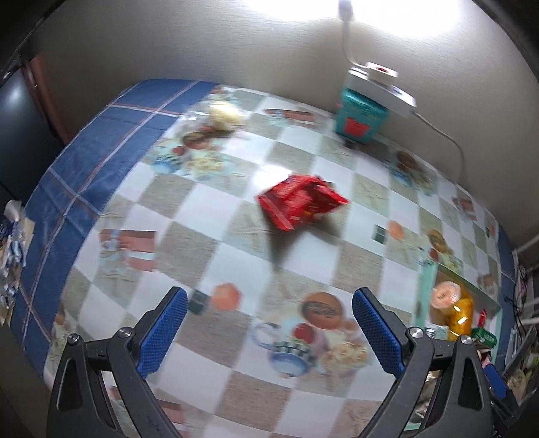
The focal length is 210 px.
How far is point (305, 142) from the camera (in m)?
0.308
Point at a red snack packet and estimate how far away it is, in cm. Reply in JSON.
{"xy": [298, 200], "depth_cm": 21.5}
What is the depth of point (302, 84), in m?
0.326
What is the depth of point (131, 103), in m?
0.333
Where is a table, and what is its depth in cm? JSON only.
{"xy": [209, 243], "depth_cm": 22.3}
